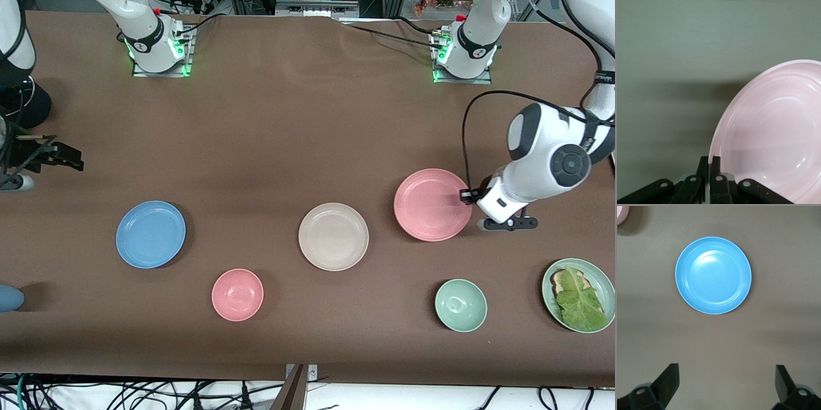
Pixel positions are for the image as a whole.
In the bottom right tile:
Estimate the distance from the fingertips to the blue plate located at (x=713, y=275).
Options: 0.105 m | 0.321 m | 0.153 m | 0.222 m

0.321 m

